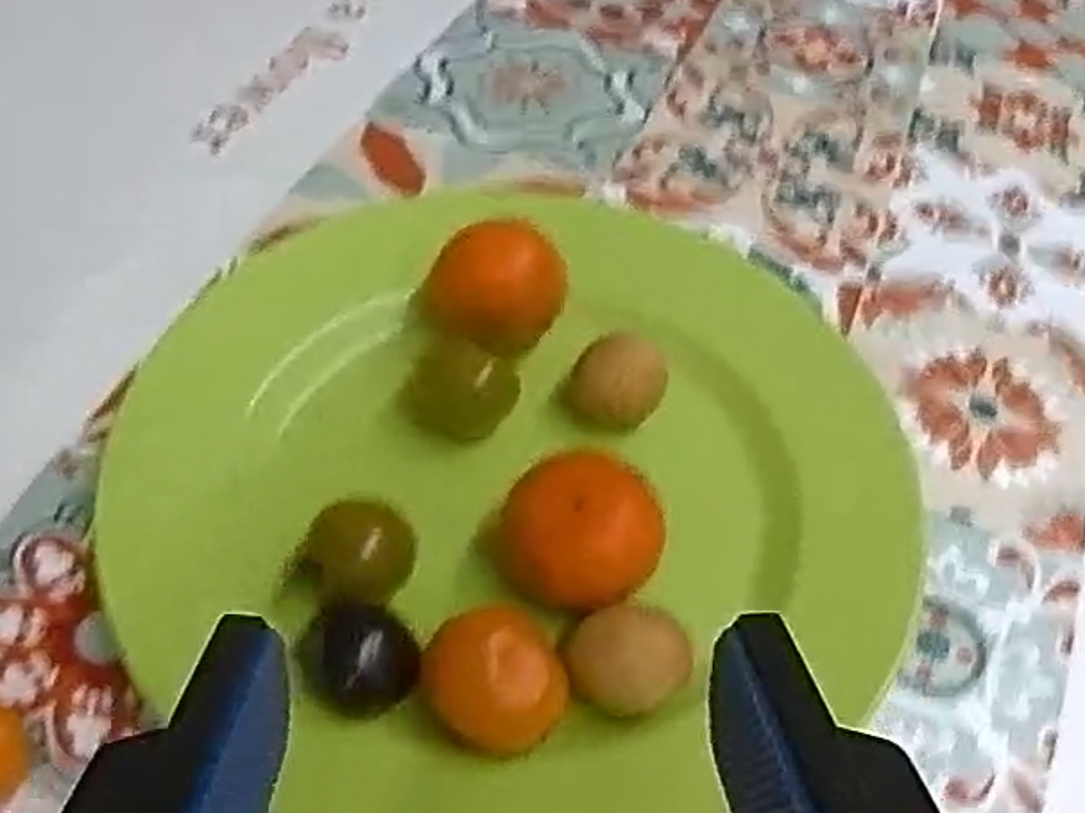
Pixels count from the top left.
If the orange tomato at (577, 529) and the dark fruit at (358, 658) were both measured, the longer would be the orange tomato.
The way the green plate at (269, 407) must go, vertically in the frame, to land at the orange tomato at (577, 529) is down.
The photo shows the green plate at (269, 407), relative to the orange tomato at (577, 529), on the left.
Vertical direction of the dark fruit at (358, 658) from the green plate at (269, 407) in the frame: down
If the robot picked up the orange tomato at (577, 529), it would carry it to the dark fruit at (358, 658) by moving it to the left in the frame.
